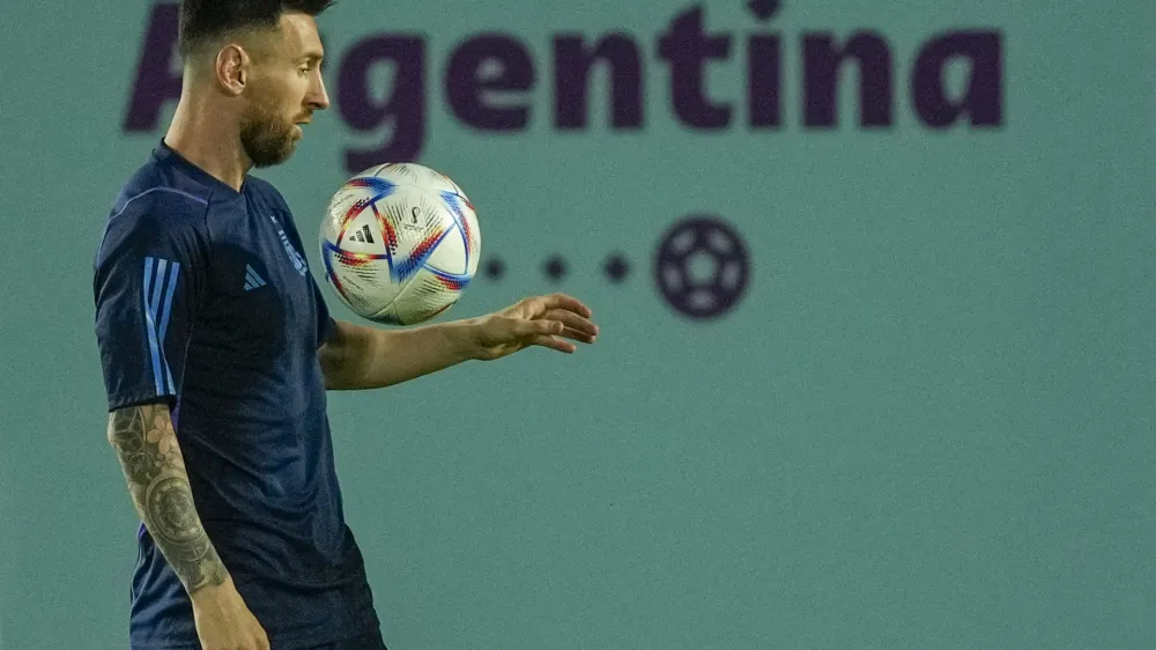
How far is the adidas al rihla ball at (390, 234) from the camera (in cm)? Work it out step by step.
Edges: (319, 244), (481, 244)
True size ≈ 21.7 cm
Apparent size = 481 - 319 = 162 px
Focal length ≈ 13350 px
Distance from the camera = focal length × true size / apparent size = 13350 × 21.7 / 162 = 1788.2 cm
